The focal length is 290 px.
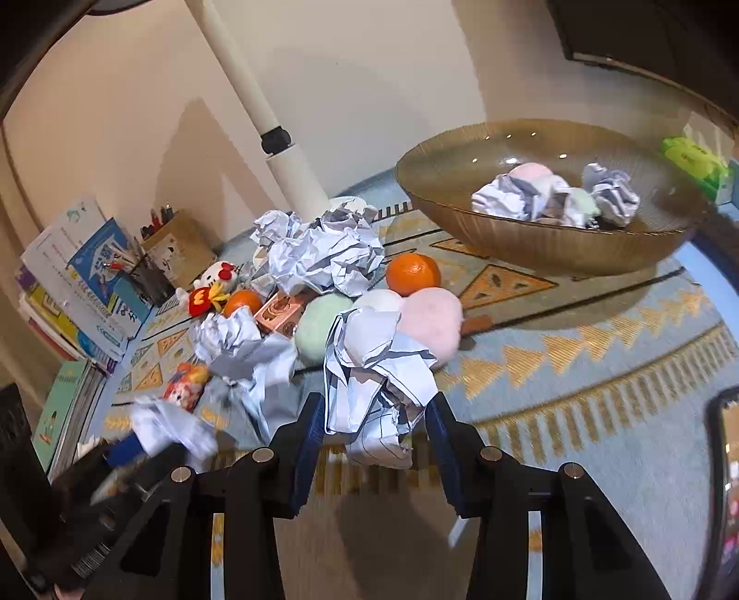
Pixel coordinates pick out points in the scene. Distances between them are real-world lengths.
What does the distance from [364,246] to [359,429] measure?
16.2 cm

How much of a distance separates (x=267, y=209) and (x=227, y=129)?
0.148 m

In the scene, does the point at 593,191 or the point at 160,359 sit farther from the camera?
the point at 160,359

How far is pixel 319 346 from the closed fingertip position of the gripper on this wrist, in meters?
0.066

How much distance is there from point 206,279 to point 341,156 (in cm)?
24.3

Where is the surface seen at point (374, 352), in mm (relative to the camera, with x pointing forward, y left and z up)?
(114, -1, -12)

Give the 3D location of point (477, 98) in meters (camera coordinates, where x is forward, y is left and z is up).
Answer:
(0.278, -0.143, 0.305)

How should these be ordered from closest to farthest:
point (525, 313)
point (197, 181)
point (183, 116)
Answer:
point (525, 313) → point (183, 116) → point (197, 181)

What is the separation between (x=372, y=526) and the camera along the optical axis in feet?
0.381

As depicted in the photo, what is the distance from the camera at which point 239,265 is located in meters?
0.377

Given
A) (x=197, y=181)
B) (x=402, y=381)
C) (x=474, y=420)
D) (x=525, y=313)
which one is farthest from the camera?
(x=197, y=181)

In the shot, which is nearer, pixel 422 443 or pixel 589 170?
pixel 422 443

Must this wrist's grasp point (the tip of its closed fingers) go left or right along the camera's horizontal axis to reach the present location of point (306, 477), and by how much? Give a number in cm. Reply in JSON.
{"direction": "left", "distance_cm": 2.2}

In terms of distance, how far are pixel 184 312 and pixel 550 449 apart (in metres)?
0.453

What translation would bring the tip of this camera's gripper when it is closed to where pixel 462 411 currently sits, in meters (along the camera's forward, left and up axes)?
(0.014, -0.048, -0.012)

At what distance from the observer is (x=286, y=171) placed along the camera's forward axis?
0.294 meters

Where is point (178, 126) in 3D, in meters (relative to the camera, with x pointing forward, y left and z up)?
(0.269, 0.288, 0.291)

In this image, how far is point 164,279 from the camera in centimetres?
39.9

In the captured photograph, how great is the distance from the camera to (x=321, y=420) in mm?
109

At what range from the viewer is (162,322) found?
1.220ft

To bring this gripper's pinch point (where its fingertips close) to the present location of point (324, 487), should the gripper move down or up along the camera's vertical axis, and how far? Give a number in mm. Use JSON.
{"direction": "down", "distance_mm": 56}

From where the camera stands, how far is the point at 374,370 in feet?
0.380

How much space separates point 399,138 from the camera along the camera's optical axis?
32.9 cm

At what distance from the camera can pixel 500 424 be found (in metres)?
0.130

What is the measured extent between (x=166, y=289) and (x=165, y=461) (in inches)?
15.37

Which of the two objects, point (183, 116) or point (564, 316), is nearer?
point (564, 316)
